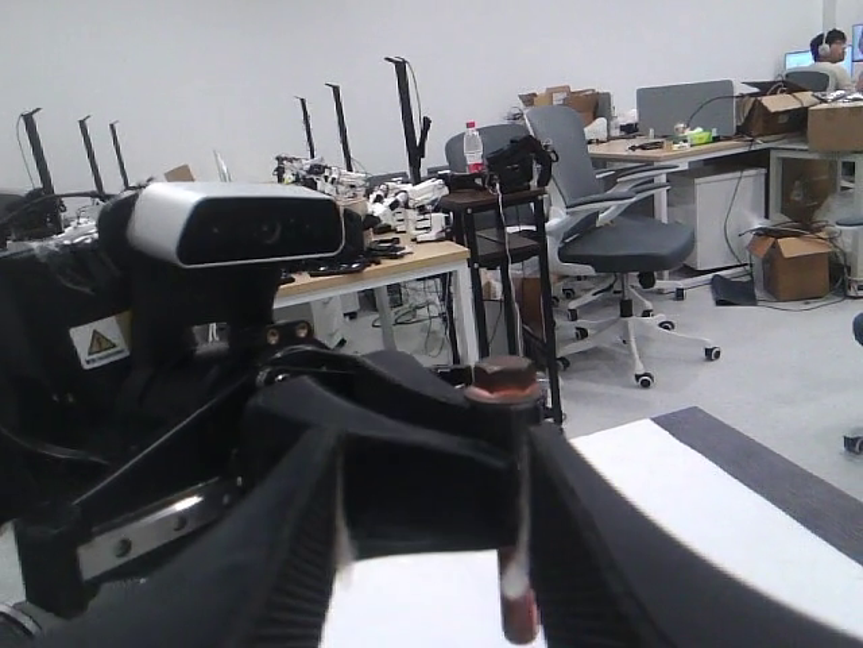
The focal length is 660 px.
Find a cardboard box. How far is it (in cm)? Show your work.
Location: (769, 115)
Endpoints: (776, 95), (779, 134)
Apparent size = √((779 − 776)² + (134 − 95)²) = 39 px
True size ≈ 19.2 cm
Depth = focal length × true size / apparent size = 660 × 19.2 / 39 = 324.9 cm
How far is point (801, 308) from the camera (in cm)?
303.6
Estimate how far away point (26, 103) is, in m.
3.71
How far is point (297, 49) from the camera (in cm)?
397.2
